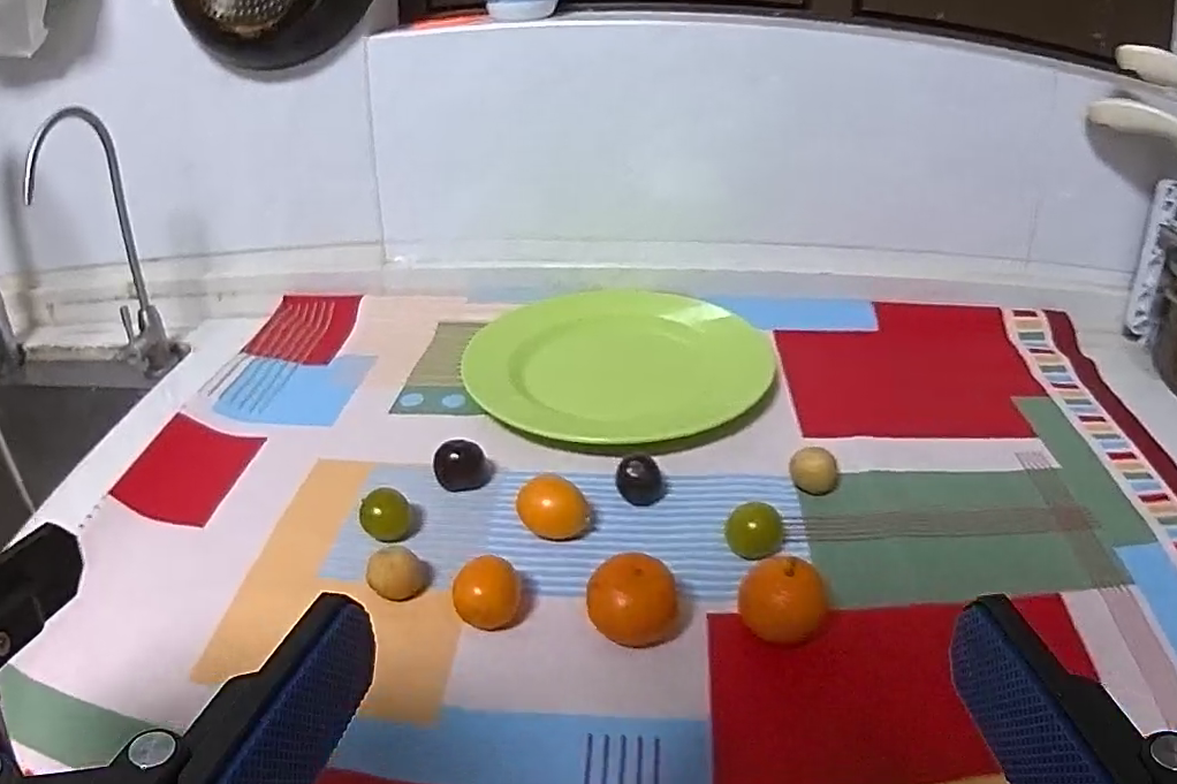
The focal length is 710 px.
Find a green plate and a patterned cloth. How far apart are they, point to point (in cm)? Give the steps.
Green plate: at (617, 368), depth ≈ 50.7 cm
Patterned cloth: at (765, 748), depth ≈ 25.1 cm
Offset in the image plane ≈ 17.1 cm
Depth offset = 50.7 - 25.1 = 25.6 cm
Total distance = √(offset in the image plane² + depth offset²) = √(17.1² + 25.6²) = 30.8 cm
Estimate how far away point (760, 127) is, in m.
0.535
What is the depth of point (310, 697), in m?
0.083
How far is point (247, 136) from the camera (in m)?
0.526
